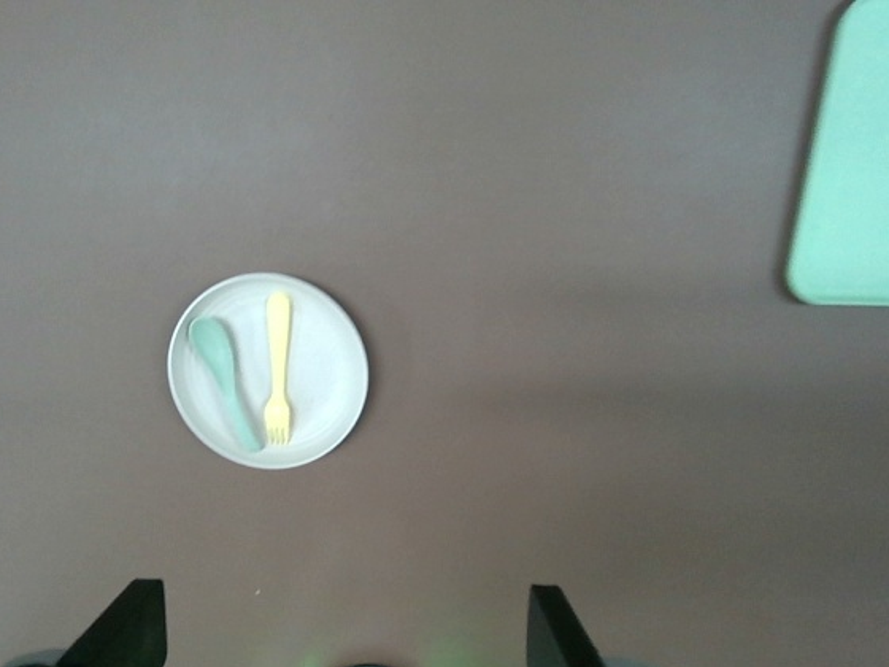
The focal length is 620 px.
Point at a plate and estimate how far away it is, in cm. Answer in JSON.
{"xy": [326, 389], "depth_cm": 63.0}
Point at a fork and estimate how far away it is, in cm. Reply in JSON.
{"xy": [280, 305], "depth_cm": 60.2}
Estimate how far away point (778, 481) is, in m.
0.635
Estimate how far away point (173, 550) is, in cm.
68.8
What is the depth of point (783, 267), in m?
0.577
